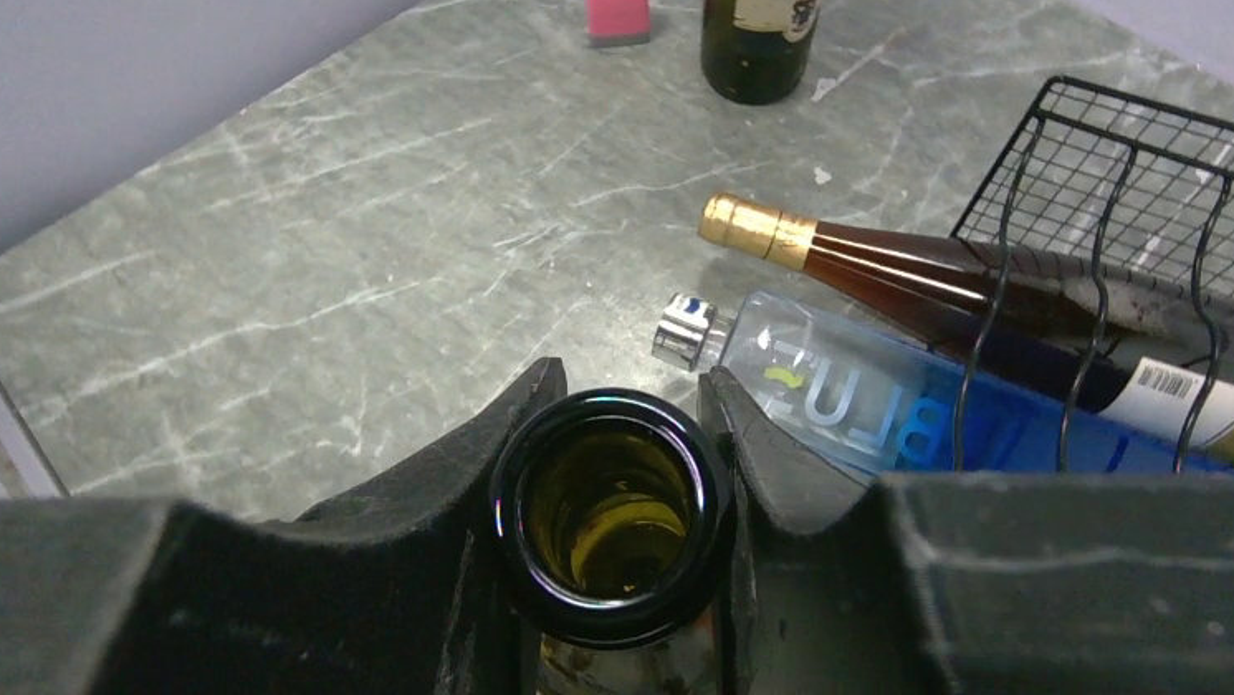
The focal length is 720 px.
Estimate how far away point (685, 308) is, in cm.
34.1
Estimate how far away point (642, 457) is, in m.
0.119
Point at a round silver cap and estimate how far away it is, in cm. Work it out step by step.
Location: (687, 318)
Edge pixels: (670, 362), (696, 296)
Size in the image = sqrt((696 - 670)^2 + (362 - 296)^2) = 71 px
True size ≈ 3.4 cm
Distance from the camera = focal length * true size / size in the image = 720 * 3.4 / 71 = 34.5 cm
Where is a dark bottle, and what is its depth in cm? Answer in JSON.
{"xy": [569, 536], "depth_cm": 12.3}
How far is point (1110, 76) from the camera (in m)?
0.507
